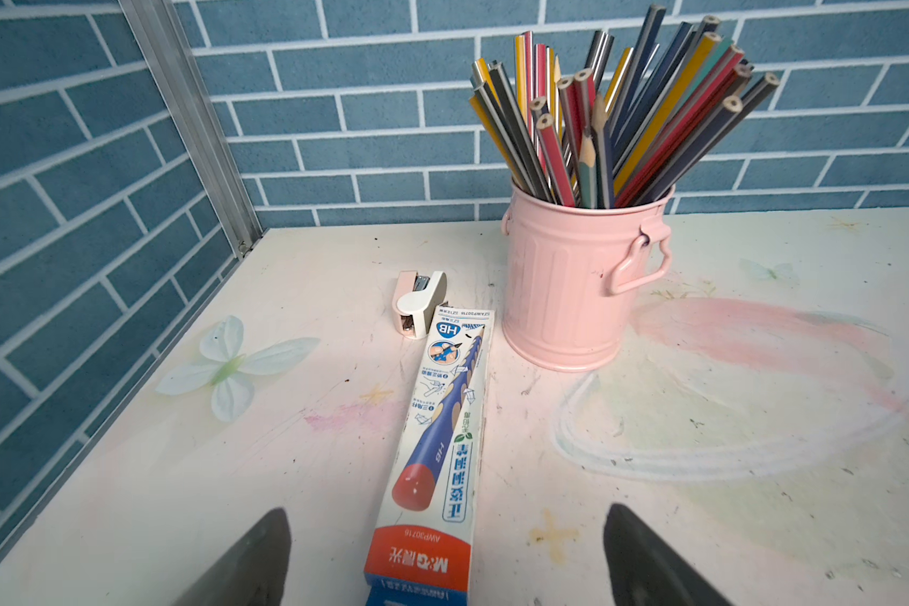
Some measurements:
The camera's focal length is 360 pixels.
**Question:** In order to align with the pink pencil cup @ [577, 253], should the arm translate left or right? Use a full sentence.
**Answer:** In the photo, the pink pencil cup @ [577, 253] is found to the right of the gripper.

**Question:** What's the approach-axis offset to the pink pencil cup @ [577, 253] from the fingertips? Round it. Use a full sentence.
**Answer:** The axial distance from the jaws to the pink pencil cup @ [577, 253] is 12 centimeters.

